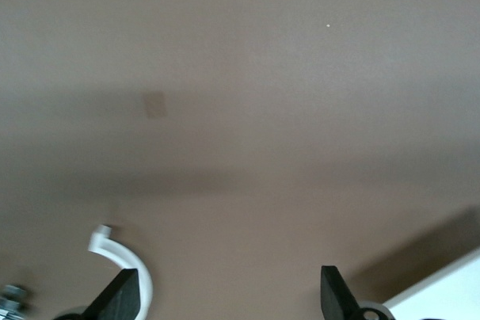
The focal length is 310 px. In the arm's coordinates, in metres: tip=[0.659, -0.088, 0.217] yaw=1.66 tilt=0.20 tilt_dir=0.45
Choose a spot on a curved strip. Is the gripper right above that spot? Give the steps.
Curved strip: at (101, 245)
Spot straight below the gripper: (229, 160)
Gap right in the picture ≈ -0.161 m
Gap up in the picture ≈ -0.096 m
Picture right, in the arm's axes = (cos(yaw), sin(yaw)) = (cos(1.66), sin(1.66)) = (-0.089, 0.996)
Picture up, in the arm's axes = (-sin(yaw), cos(yaw)) = (-0.996, -0.089)
Move = gap right × picture right + gap up × picture up = -0.161 × (-0.089, 0.996) + (-0.096) × (-0.996, -0.089) = (0.110, -0.152) m
Target = tip + move = (0.659, -0.088) + (0.110, -0.152) = (0.769, -0.240) m
Distance to move = √(0.110² + (-0.152)²) = 0.188 m
Lined up (within 0.02 m)? 0.188 ≥ 0.02, so no
